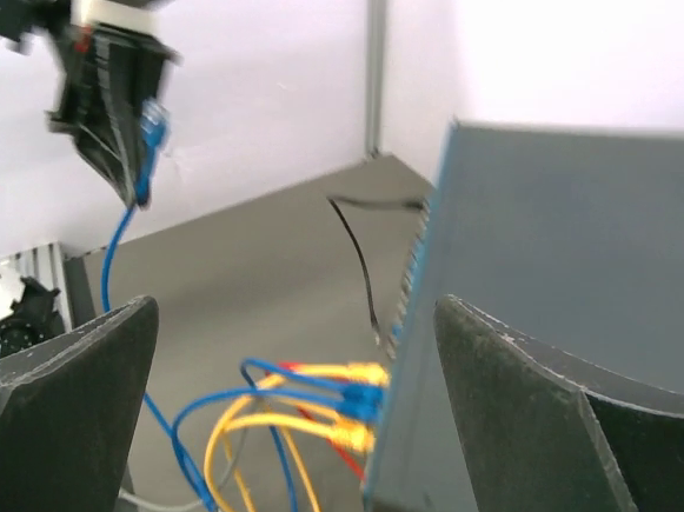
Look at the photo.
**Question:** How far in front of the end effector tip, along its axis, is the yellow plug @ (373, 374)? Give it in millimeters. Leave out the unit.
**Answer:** 56

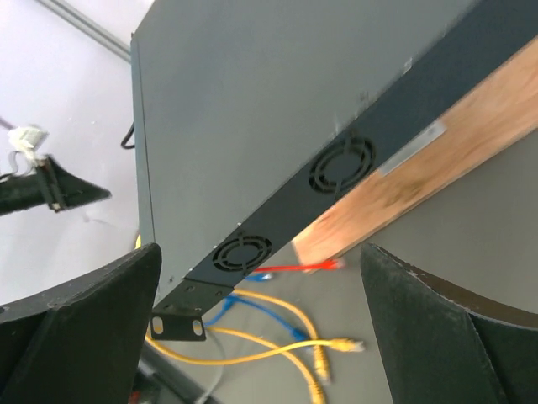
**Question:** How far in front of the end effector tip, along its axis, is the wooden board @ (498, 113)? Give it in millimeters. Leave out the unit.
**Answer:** 258

